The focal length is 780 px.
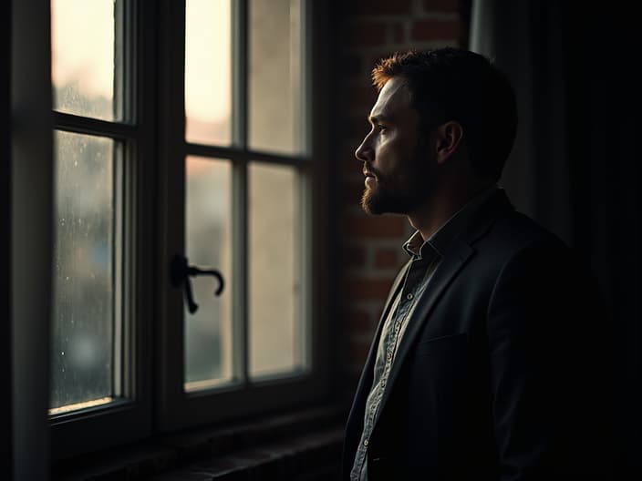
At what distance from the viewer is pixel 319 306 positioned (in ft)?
7.70

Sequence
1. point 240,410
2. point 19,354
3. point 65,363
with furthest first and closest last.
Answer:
point 240,410 > point 65,363 > point 19,354

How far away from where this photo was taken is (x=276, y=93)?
2.27m

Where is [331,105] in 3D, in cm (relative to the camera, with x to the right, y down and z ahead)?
(3, -41, 238)

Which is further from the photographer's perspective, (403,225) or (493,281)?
(403,225)

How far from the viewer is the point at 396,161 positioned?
1648mm

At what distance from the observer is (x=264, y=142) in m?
2.25

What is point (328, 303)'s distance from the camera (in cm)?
238

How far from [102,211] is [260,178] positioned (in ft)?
1.89

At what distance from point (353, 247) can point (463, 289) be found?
0.97m

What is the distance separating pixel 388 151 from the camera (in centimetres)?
166

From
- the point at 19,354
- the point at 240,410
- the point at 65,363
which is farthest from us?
the point at 240,410

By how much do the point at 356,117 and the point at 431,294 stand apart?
1.00 meters

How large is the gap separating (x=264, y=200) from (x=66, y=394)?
82 cm

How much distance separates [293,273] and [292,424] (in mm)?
452

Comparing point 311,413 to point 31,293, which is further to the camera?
point 311,413

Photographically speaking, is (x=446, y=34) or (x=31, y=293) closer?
(x=31, y=293)

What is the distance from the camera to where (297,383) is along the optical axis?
7.50ft

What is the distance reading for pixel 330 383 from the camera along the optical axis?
2379mm

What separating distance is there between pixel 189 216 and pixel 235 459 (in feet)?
2.05

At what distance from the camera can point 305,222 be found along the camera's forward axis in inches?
91.4

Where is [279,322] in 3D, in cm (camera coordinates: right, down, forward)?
(-12, 24, 232)

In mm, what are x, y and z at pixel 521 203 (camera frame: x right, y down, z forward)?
(531, -98, 2070)
